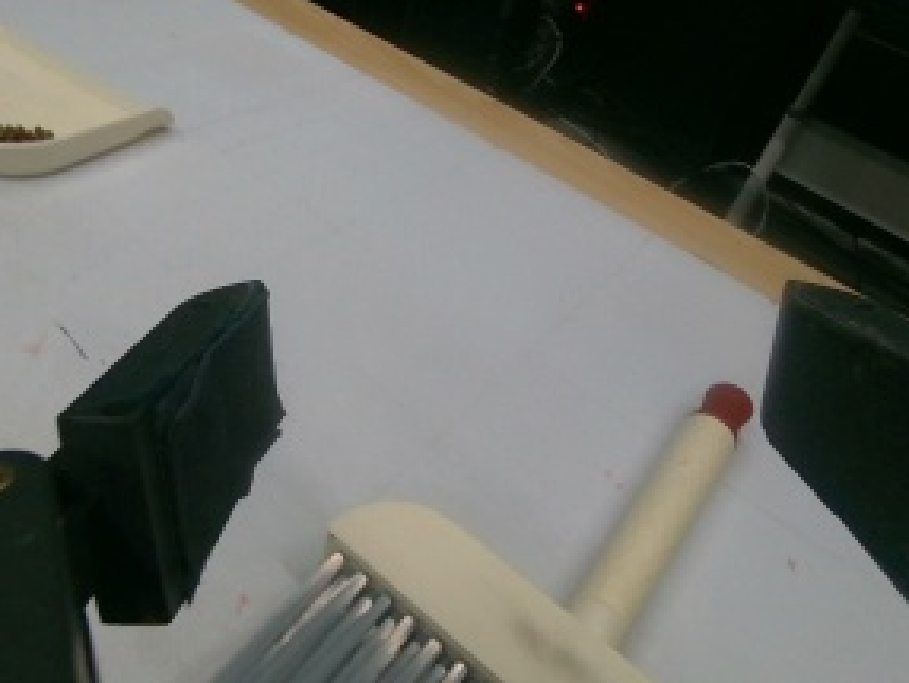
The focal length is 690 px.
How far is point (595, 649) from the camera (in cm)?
19.9
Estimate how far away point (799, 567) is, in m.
0.264
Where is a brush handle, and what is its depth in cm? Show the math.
Position in the image: (608, 598)
Endpoints: (631, 510), (683, 541)
Span in the image = √((683 − 631)² + (541 − 510)²) = 61 px
Actual span ≈ 2.1 cm
Distance = focal length × actual span / span in the image = 690 × 2.1 / 61 = 23.8 cm
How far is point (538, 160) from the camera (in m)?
0.498
